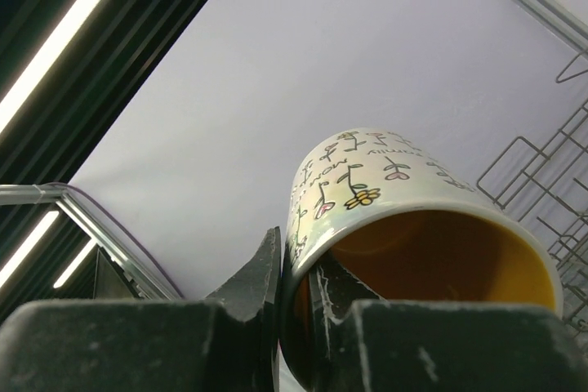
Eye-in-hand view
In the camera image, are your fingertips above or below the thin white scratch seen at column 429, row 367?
Above
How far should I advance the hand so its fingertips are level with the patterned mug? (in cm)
2.1 centimeters
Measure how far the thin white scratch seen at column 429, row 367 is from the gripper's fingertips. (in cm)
12.0 centimeters
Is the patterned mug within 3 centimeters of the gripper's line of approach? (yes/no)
No
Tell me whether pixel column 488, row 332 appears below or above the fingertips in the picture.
Below
